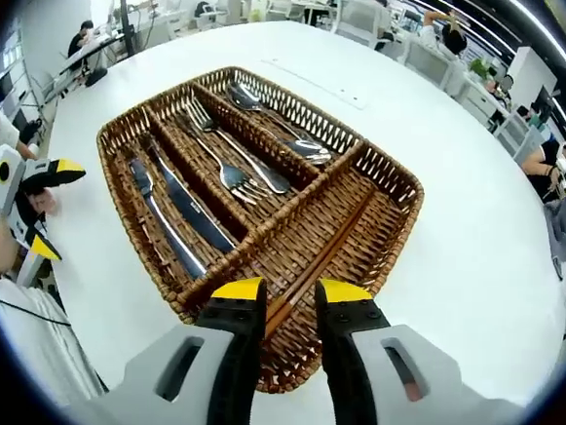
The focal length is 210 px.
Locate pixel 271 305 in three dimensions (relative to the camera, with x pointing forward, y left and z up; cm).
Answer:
(16.6, 1.0, -8.1)

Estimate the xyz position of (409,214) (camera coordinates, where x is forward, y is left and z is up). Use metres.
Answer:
(0.181, -0.127, -0.005)

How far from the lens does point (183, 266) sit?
0.17 meters

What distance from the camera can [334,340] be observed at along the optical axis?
66 millimetres

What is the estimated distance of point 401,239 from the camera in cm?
15.7

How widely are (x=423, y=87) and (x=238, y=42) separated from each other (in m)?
0.66

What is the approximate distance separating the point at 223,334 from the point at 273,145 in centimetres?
18.9

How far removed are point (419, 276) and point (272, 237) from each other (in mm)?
185

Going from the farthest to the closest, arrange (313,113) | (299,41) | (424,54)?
(424,54) → (299,41) → (313,113)

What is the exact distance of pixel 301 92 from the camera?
344mm

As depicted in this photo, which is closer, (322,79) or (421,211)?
(421,211)

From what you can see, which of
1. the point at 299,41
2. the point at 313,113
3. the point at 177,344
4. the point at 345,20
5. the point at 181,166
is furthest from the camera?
the point at 345,20

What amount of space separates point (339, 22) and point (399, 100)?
6.060ft

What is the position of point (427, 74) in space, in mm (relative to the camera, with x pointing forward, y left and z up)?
(998, -1087, 1000)

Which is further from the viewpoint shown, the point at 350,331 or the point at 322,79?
the point at 322,79

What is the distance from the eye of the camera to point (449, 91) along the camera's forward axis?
1.09 metres

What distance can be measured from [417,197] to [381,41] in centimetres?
213.8

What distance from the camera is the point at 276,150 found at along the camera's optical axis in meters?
0.22

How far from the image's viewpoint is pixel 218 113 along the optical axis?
247mm

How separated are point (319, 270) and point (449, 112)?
0.69 meters

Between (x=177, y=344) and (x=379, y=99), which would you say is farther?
(x=379, y=99)

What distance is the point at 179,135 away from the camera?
24.7 cm

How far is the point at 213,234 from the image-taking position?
0.618ft
